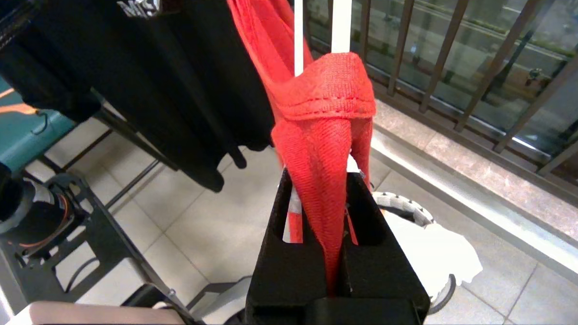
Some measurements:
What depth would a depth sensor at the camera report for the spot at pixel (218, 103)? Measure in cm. ~67.6 centimetres
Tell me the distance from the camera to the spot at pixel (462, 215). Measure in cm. ~118.6 centimetres
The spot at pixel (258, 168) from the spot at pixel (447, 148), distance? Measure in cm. ~78.7 centimetres
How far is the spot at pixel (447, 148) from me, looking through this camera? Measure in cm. ~103.6 centimetres
